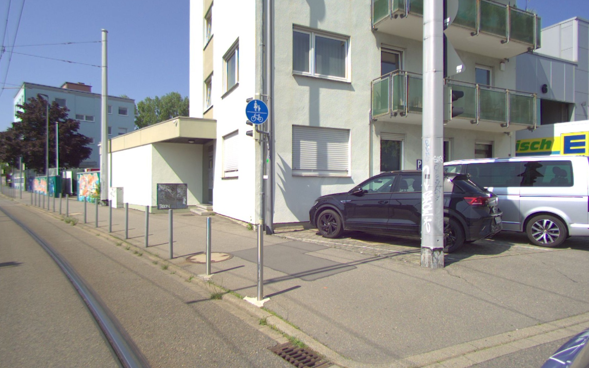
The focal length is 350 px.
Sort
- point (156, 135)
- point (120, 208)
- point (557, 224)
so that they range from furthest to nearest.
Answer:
point (120, 208) > point (156, 135) > point (557, 224)

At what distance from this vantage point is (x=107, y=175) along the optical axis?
1903 cm

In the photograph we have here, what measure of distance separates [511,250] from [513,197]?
5.62 feet

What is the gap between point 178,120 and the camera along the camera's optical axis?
41.0 feet

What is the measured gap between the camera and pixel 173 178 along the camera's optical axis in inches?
587

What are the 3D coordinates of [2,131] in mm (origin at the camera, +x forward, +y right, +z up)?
(38245, -32930, 5708)

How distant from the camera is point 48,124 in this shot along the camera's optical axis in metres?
41.0

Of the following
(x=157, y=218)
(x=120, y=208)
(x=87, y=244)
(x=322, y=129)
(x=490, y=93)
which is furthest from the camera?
(x=120, y=208)

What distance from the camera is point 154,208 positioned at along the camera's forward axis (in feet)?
47.7

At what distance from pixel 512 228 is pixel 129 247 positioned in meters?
8.77

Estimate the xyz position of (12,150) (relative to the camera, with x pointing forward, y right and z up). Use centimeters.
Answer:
(3766, -3121, 357)

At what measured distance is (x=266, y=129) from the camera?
9.29 metres

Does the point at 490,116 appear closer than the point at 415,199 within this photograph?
No

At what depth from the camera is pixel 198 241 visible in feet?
26.8

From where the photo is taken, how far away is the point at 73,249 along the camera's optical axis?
25.0 ft

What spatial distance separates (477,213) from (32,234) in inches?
444

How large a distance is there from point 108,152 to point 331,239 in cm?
1559

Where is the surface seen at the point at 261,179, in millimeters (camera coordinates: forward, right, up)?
(9418, -904, 104)

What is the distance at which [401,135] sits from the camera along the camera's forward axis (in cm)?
1183

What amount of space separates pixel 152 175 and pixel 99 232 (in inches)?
187

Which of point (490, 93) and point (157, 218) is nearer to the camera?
point (490, 93)

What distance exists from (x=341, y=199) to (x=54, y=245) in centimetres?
676

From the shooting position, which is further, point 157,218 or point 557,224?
point 157,218
